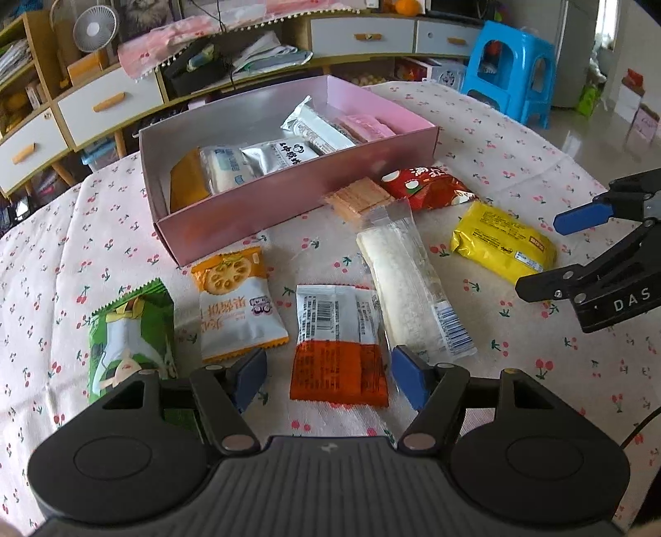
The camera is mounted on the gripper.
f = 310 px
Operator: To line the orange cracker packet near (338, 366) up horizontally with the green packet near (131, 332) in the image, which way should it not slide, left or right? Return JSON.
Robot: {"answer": "right"}
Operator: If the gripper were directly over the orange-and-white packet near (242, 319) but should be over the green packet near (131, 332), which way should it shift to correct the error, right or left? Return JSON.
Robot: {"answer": "left"}
